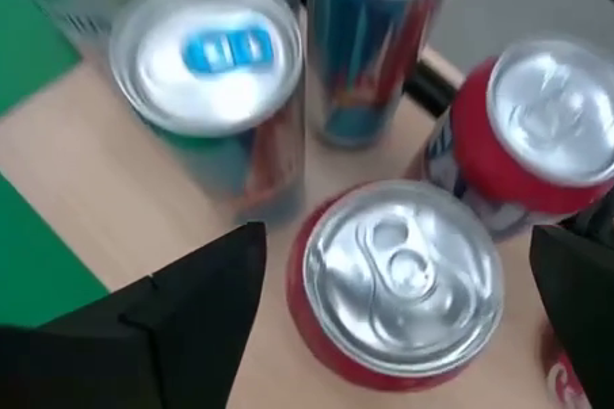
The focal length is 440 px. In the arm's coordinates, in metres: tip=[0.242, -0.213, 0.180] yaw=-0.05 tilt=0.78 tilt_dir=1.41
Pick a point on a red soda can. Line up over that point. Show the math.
Red soda can: at (395, 281)
Going straight down, the gripper lands at: (404, 243)
Offset right in the picture ≈ -0.003 m
Offset up in the picture ≈ -0.009 m
Picture right, in the arm's axes = (cos(yaw), sin(yaw)) = (cos(-0.05), sin(-0.05)) = (0.999, -0.050)
Picture up, in the arm's axes = (-sin(yaw), cos(yaw)) = (0.050, 0.999)
Move = offset right × picture right + offset up × picture up = -0.003 × (0.999, -0.050) + (-0.009) × (0.050, 0.999) = (-0.003, -0.009) m
Target = tip + move = (0.242, -0.213) + (-0.003, -0.009) = (0.239, -0.222) m
Length of the move = √((-0.003)² + (-0.009)²) = 0.009 m
Lined up to begin with (within 0.02 m)? 0.009 < 0.02, so yes
